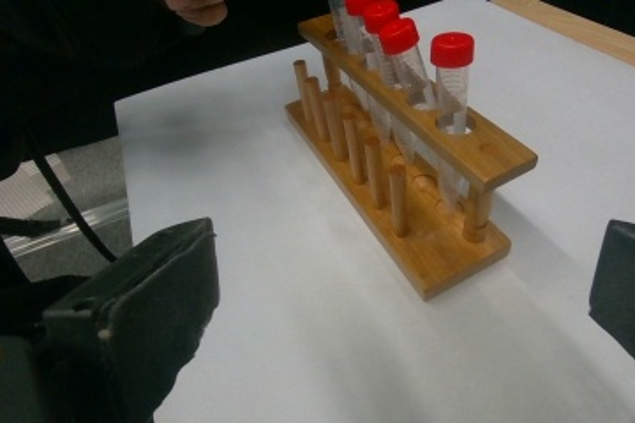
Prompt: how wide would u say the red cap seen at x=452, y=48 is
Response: 20 mm

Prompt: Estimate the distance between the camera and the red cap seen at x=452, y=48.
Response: 182 mm

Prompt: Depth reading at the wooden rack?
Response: 248 mm

